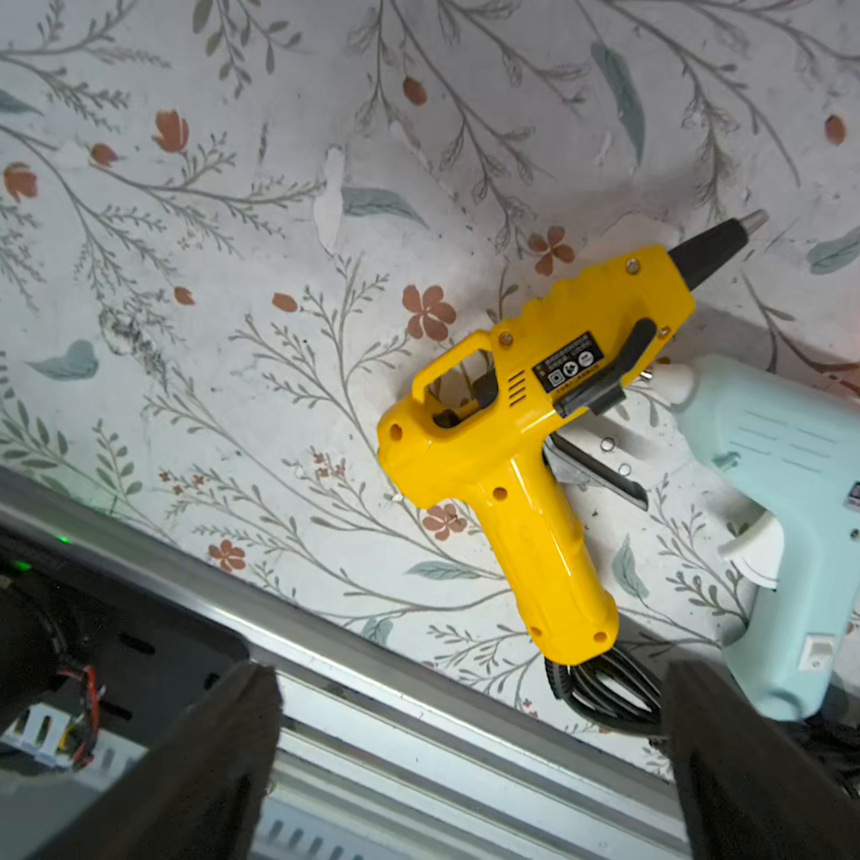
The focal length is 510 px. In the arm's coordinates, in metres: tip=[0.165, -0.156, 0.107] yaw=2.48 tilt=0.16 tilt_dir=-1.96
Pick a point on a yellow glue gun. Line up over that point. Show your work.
Yellow glue gun: at (486, 455)
Spot straight below the gripper: (494, 495)
Gap right in the picture ≈ -0.003 m
Gap up in the picture ≈ 0.013 m
Picture right, in the arm's axes = (cos(yaw), sin(yaw)) = (cos(2.48), sin(2.48)) = (-0.789, 0.614)
Picture up, in the arm's axes = (-sin(yaw), cos(yaw)) = (-0.614, -0.789)
Move = gap right × picture right + gap up × picture up = -0.003 × (-0.789, 0.614) + 0.013 × (-0.614, -0.789) = (-0.006, -0.012) m
New position = tip + move = (0.165, -0.156) + (-0.006, -0.012) = (0.159, -0.168) m
Distance to move = √((-0.006)² + (-0.012)²) = 0.013 m
Lined up to begin with (within 0.02 m)? 0.013 < 0.02, so yes
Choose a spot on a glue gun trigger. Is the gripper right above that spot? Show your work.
Glue gun trigger: at (577, 468)
Spot straight below the gripper: (494, 495)
Gap right in the picture ≈ 0.029 m
Gap up in the picture ≈ -0.001 m
Picture right, in the arm's axes = (cos(yaw), sin(yaw)) = (cos(2.48), sin(2.48)) = (-0.789, 0.614)
Picture up, in the arm's axes = (-sin(yaw), cos(yaw)) = (-0.614, -0.789)
Move = gap right × picture right + gap up × picture up = 0.029 × (-0.789, 0.614) + (-0.001) × (-0.614, -0.789) = (-0.022, 0.019) m
New position = tip + move = (0.165, -0.156) + (-0.022, 0.019) = (0.143, -0.137) m
Distance to move = √((-0.022)² + 0.019²) = 0.029 m
Lined up (within 0.02 m)? 0.029 ≥ 0.02, so no
